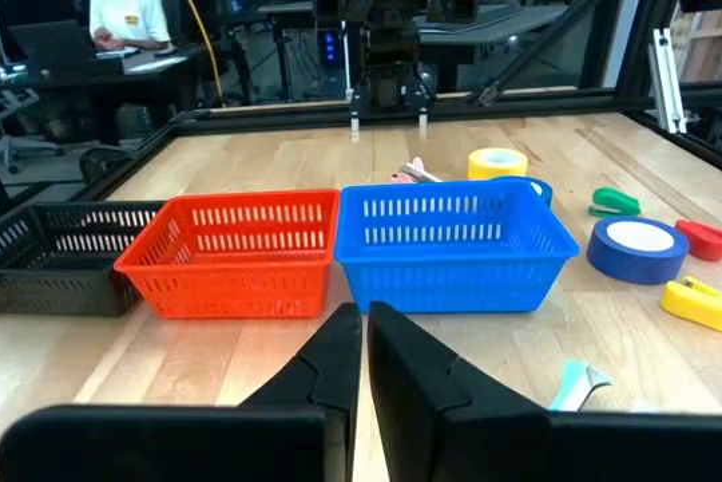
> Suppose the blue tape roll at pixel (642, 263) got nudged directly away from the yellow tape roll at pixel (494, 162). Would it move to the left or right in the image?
right
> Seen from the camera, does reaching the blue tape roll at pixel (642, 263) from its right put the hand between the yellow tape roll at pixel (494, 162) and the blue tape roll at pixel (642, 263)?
no
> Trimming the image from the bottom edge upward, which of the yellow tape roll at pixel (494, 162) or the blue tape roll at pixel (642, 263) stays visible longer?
the yellow tape roll
